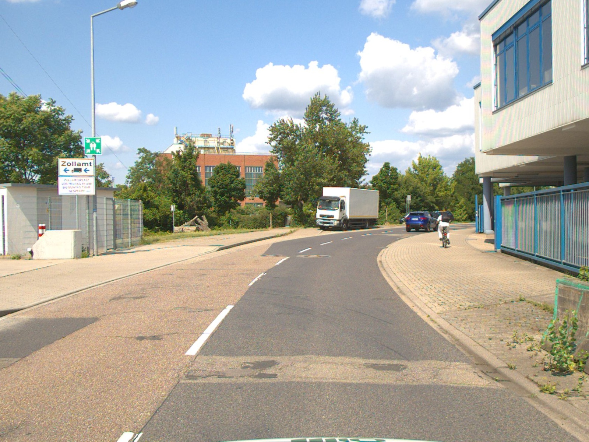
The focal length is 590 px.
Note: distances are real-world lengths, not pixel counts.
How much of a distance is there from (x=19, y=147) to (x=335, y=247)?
29648 millimetres

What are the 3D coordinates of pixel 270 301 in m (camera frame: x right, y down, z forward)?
(-0.43, 1.40, 10.96)

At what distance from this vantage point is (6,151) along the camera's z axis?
49084 mm

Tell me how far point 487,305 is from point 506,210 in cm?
1251

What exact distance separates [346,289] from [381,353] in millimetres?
5875

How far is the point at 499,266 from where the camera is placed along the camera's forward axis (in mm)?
16486

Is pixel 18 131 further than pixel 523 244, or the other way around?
pixel 18 131

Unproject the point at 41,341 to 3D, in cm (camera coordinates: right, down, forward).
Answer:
(-326, 149, 773)

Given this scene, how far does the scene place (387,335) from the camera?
7.93m

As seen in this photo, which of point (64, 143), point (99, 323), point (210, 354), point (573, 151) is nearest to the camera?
point (210, 354)

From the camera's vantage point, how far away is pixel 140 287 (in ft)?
44.2

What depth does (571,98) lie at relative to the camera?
64.4ft

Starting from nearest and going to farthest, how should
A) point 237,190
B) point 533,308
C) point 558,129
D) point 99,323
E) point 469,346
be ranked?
1. point 469,346
2. point 99,323
3. point 533,308
4. point 558,129
5. point 237,190

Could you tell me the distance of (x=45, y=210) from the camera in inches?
969

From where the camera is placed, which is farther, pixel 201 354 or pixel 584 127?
pixel 584 127

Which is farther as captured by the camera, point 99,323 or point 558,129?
point 558,129

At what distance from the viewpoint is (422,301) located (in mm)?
11168

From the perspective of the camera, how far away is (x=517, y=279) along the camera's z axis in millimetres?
13648

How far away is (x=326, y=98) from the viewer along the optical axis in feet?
179

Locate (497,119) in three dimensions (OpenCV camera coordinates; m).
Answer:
(9.15, -4.36, 26.62)

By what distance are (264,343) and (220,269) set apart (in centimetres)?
1008

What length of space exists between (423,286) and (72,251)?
12966 mm

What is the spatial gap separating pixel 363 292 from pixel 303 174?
4099 cm
